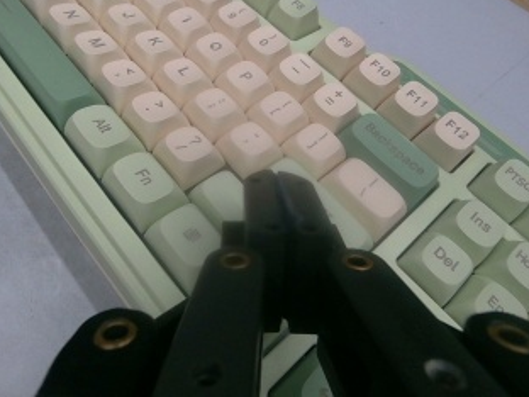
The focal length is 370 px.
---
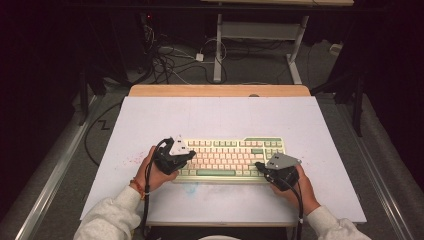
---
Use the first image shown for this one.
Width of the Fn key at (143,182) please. 1.7 cm.
